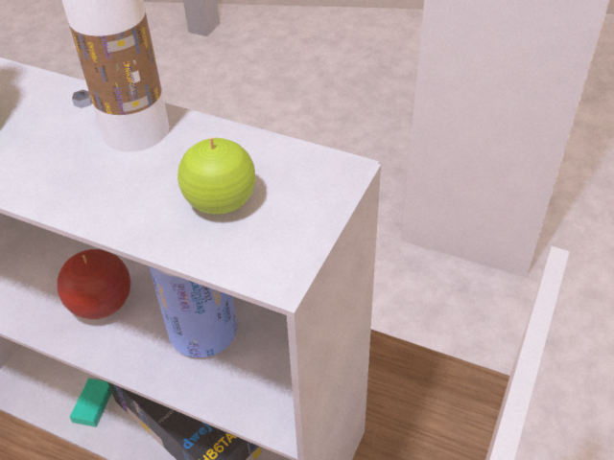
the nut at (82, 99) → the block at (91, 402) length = 45.9 centimeters
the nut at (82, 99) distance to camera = 67.8 centimeters
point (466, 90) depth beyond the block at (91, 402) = 91.4 centimeters
